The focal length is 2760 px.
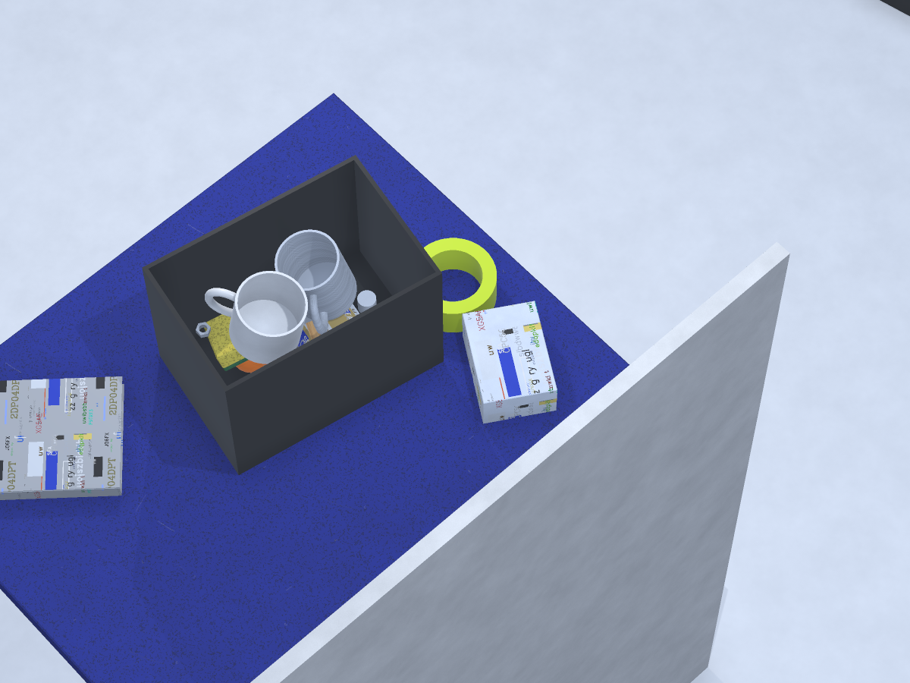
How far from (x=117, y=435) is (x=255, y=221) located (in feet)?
1.055

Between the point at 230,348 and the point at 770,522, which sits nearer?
the point at 230,348

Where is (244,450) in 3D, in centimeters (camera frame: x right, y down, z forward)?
(-25.8, 13.3, 337.6)

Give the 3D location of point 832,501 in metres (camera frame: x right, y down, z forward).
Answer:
(0.565, 0.239, 4.133)

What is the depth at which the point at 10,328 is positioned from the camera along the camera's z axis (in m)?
4.283

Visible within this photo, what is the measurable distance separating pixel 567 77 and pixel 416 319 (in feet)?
4.055

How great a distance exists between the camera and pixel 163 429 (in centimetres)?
345.2

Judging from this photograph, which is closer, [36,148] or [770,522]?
[770,522]

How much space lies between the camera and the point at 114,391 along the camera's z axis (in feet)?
11.333

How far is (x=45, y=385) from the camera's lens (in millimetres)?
3459

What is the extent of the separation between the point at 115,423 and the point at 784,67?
1.550 metres

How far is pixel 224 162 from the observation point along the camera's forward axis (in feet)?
14.536

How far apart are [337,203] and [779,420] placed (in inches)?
40.69

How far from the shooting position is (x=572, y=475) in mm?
2965

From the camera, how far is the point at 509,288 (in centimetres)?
354.9

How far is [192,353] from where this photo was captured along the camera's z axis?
3.294m

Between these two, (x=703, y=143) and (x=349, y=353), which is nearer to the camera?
(x=349, y=353)

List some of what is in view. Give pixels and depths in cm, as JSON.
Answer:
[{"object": "cap", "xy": [365, 300], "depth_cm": 351.2}]
